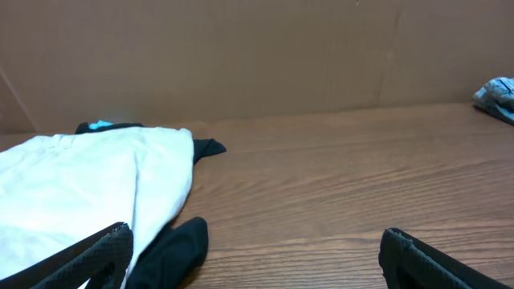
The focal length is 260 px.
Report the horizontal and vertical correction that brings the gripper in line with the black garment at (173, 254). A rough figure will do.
8 cm left and 14 cm down in the end effector's frame.
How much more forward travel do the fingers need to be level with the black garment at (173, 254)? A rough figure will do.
That'd be 12 cm.
